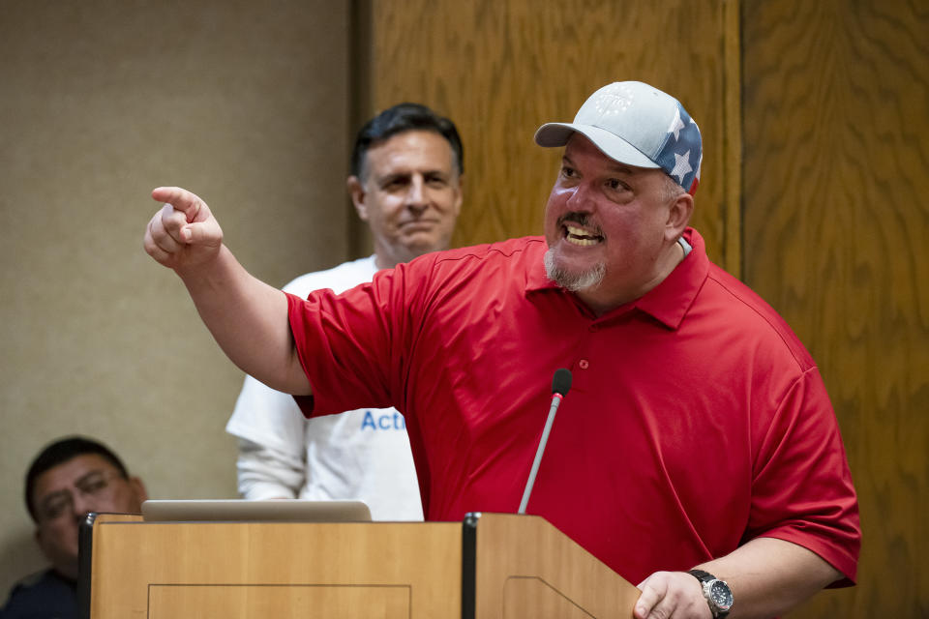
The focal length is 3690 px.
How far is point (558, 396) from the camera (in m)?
4.015
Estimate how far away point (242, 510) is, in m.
3.831
